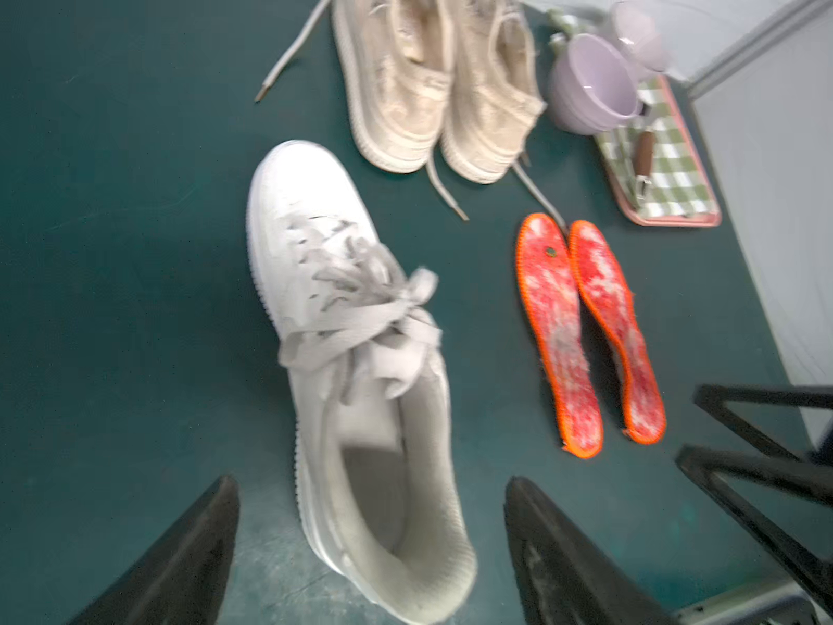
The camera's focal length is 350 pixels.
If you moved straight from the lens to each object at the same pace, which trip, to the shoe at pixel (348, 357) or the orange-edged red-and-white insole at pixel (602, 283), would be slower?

the orange-edged red-and-white insole

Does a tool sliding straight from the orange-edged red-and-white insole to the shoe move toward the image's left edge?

yes

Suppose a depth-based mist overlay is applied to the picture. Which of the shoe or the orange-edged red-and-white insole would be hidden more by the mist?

the orange-edged red-and-white insole

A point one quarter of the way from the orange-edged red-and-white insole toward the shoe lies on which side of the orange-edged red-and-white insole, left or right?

left

